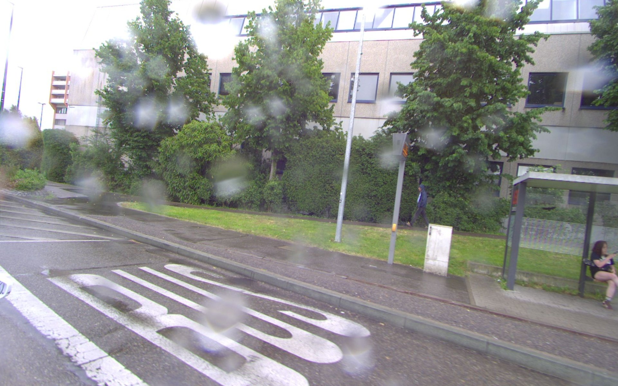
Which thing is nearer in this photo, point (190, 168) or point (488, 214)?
point (488, 214)

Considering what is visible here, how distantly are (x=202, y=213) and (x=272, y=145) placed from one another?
544cm

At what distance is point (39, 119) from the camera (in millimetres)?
15958

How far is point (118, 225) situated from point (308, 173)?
28.7 feet

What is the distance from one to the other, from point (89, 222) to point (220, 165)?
8.35 meters

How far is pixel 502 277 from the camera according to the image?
824 cm

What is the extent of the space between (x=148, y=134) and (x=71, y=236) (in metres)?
13.4

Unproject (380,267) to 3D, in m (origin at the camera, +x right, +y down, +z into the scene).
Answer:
(1.72, 1.56, 7.79)

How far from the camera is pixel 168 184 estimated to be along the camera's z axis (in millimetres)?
18722

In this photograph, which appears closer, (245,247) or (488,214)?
(245,247)

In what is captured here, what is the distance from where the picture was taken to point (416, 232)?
36.7 feet

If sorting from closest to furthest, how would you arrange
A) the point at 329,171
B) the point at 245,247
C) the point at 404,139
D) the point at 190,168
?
1. the point at 404,139
2. the point at 245,247
3. the point at 329,171
4. the point at 190,168

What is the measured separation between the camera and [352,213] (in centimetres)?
1500

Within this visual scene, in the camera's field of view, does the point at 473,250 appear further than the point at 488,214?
No

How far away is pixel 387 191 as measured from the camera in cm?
1448

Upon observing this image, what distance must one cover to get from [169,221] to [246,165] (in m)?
6.72

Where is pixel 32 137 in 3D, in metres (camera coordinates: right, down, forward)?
(-13.02, -2.89, 14.90)

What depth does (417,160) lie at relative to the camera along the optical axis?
14.8m

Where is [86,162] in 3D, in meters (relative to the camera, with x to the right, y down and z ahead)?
(-15.63, -2.61, 22.15)

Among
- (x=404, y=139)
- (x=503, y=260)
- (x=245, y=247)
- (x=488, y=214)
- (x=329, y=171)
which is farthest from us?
(x=329, y=171)

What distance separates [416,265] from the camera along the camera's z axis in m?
8.54

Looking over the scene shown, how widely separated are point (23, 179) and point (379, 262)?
1498 cm

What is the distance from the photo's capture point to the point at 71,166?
81.7 feet
